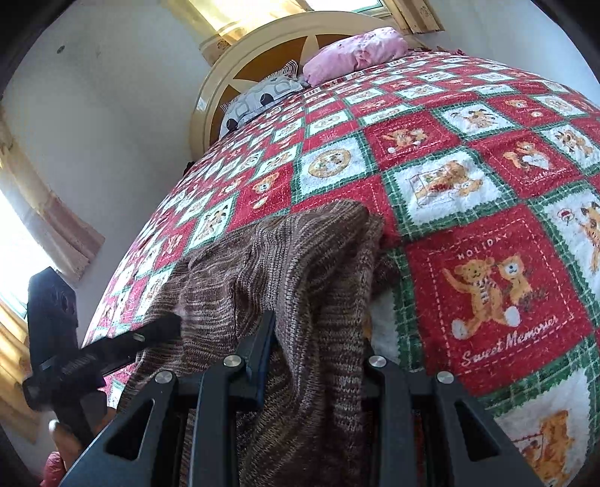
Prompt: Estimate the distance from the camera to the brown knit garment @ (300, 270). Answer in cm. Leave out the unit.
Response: 9.4

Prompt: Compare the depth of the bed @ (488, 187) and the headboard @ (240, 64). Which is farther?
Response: headboard

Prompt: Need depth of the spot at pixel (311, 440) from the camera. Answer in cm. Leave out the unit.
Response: 6.0

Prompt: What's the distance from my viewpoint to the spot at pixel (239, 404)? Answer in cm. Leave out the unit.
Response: 6.1

